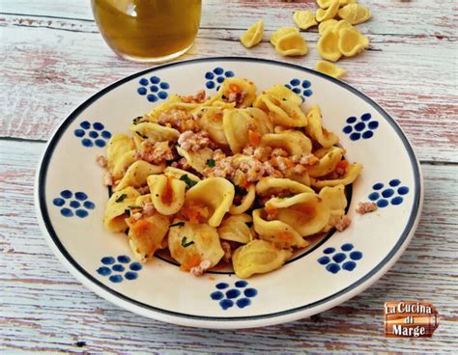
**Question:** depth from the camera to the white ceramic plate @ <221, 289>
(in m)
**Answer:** The camera is 0.57 meters from the white ceramic plate @ <221, 289>.

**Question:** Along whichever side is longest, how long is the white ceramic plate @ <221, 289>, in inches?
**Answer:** Maybe 9 inches.

